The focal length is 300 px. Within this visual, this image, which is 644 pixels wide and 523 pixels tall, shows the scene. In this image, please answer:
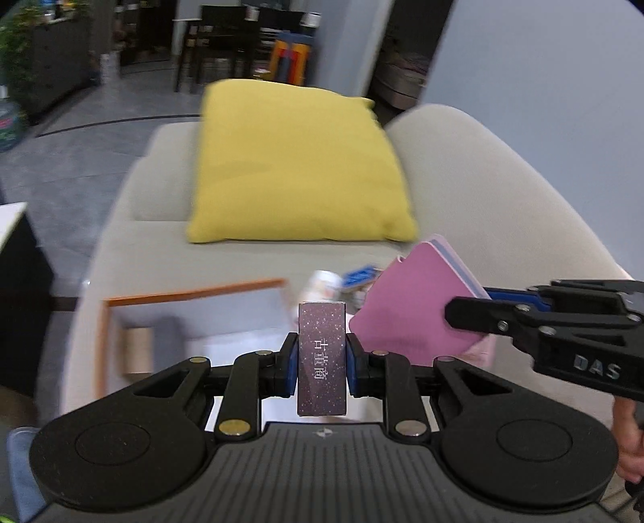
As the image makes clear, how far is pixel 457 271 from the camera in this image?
0.570 feet

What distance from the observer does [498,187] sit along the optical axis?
0.47 m

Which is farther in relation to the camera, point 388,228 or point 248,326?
point 388,228

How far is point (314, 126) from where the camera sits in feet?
1.79

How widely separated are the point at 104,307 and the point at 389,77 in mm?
3231

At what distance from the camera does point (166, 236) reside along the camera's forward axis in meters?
0.51

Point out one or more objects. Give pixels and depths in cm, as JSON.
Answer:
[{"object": "yellow square cushion", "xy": [298, 161], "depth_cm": 52.2}, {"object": "orange-rimmed white open tray", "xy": [193, 295], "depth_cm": 30.2}, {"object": "dark purple star-speckled rectangular box", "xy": [322, 358], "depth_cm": 13.2}, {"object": "beige sofa", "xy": [250, 257], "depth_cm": 51.1}]

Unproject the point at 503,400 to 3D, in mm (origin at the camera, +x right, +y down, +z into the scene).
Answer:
(46, 33, 62)

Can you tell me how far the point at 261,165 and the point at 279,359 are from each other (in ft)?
1.52

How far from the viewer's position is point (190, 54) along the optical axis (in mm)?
2255

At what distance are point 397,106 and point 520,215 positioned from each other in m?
2.73

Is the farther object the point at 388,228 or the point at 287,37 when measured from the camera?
the point at 287,37

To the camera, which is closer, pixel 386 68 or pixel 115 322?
pixel 115 322

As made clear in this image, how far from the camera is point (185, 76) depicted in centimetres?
249.9

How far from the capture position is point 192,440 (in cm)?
5.3

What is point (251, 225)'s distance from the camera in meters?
0.51

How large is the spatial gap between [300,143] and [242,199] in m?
0.16

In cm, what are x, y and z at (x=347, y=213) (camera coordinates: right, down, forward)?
(4.2, -10.3, 54.2)
